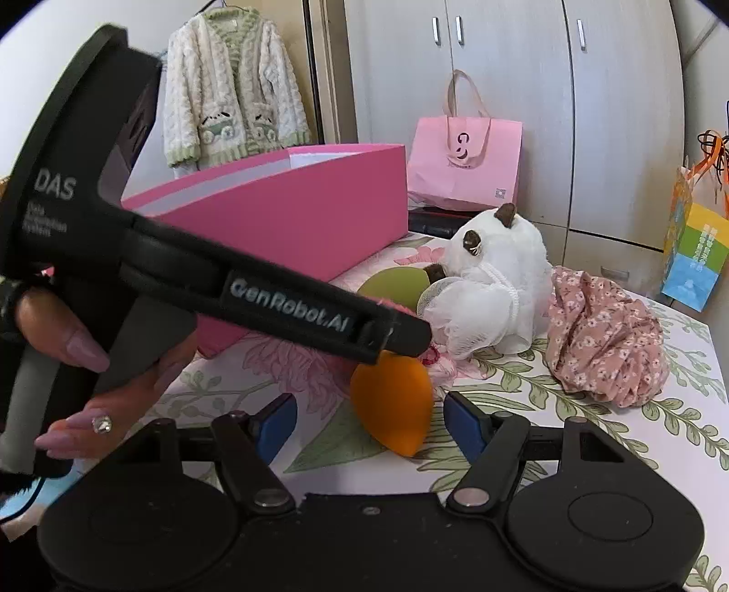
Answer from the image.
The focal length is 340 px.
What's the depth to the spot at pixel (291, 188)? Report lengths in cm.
About 23.7 cm.
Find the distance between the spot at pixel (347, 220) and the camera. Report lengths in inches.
About 11.9 in.
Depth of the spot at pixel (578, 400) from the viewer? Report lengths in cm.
About 16.5 cm.
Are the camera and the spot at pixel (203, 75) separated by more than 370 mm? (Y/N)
Y.
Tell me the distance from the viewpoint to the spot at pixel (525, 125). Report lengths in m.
About 0.757 m.
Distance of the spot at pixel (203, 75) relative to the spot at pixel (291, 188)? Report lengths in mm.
About 1073 mm.
